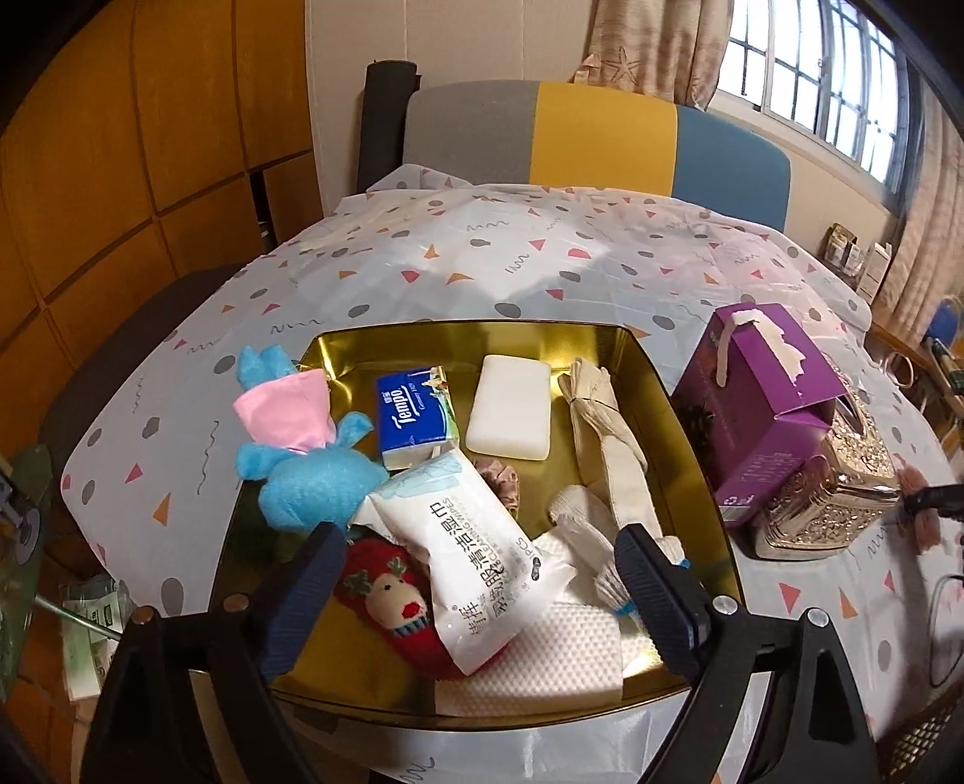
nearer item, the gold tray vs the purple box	purple box
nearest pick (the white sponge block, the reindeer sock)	reindeer sock
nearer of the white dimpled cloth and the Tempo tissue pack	white dimpled cloth
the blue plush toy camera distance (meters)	0.19
